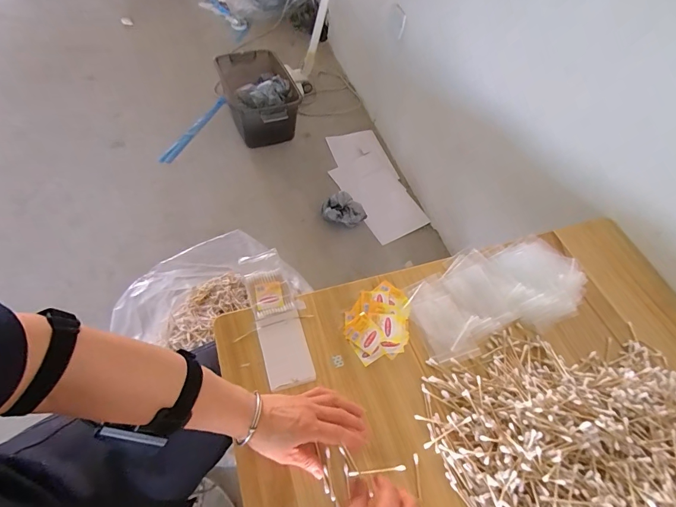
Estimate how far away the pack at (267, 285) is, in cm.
60.5
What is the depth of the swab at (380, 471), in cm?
47.2
